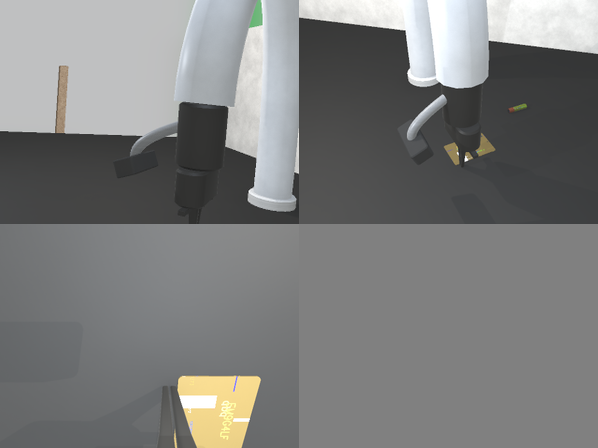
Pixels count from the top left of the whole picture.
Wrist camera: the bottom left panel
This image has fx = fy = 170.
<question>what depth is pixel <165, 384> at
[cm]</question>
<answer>~11.7 cm</answer>
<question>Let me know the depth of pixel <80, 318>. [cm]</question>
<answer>~10.0 cm</answer>
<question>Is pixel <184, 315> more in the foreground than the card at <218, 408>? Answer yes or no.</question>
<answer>yes</answer>
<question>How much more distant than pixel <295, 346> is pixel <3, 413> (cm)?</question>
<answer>~2.2 cm</answer>
